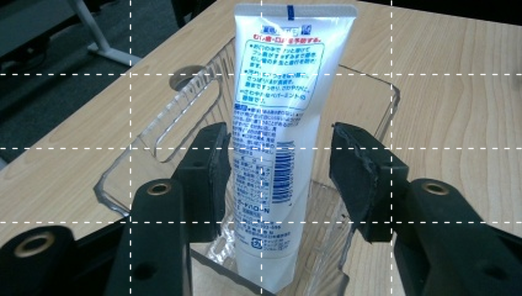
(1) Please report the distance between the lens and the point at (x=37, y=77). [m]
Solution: 1.42 m
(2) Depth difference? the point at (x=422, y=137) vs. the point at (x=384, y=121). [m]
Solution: 0.11 m
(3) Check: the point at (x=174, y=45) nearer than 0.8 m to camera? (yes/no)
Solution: yes
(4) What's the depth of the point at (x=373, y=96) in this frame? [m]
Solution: 0.13 m
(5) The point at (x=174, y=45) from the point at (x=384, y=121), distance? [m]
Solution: 0.33 m
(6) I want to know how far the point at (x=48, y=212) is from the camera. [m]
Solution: 0.22 m
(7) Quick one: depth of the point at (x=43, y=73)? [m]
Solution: 1.43 m
